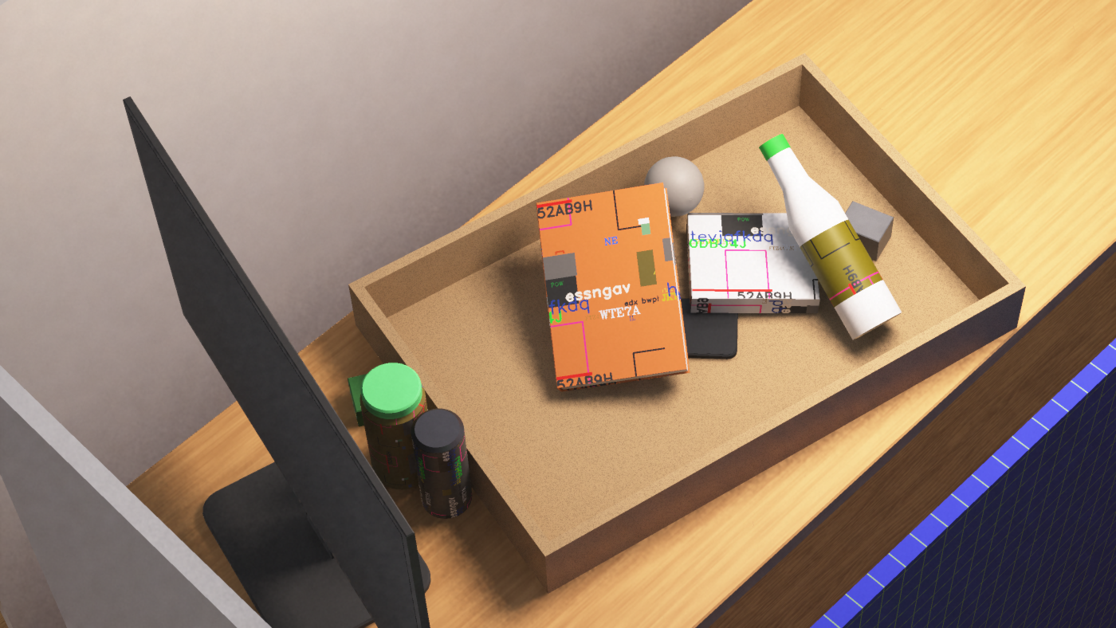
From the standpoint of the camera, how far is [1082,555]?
2.540 metres

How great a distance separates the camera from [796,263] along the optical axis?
2.507 m

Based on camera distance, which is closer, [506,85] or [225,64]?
[225,64]

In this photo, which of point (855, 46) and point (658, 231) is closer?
point (658, 231)

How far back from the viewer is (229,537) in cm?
235.5

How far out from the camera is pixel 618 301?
7.995ft

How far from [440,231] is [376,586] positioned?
3.889 ft

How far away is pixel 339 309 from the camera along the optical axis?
315.5 cm

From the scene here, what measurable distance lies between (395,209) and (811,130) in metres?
0.685

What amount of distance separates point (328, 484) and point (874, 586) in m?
0.500

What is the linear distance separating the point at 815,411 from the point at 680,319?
0.176 m

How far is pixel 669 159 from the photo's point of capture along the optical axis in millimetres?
2528

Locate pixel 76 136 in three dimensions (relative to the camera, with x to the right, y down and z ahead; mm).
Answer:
(-532, -196, 2538)

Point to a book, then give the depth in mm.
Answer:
[612,288], 2441 mm

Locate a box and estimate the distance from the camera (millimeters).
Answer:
(748, 265), 2504 millimeters

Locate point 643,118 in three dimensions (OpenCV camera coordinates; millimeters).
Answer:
(100, -229, 2682)

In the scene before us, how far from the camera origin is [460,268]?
253.3 cm

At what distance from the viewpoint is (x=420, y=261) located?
2480 millimetres

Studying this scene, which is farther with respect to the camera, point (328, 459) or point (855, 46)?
point (855, 46)
